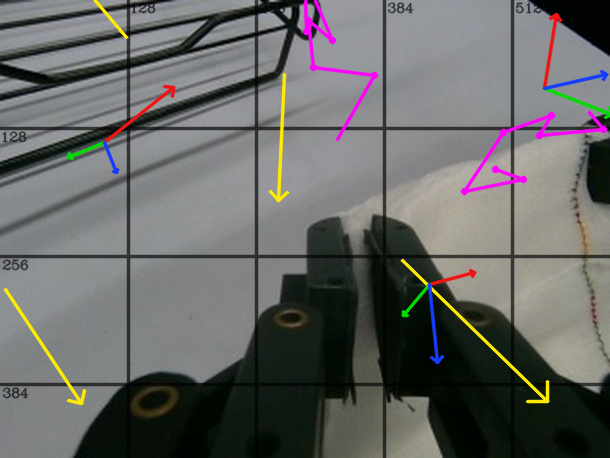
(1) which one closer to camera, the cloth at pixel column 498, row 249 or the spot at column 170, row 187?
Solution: The cloth at pixel column 498, row 249
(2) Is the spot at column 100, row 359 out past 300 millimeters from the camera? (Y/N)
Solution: N
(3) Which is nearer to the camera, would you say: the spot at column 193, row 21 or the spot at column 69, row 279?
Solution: The spot at column 69, row 279
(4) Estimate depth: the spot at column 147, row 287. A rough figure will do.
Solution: 147 millimeters
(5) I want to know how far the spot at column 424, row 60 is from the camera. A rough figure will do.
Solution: 288 millimeters
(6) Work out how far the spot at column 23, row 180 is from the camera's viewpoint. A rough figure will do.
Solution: 159 millimeters
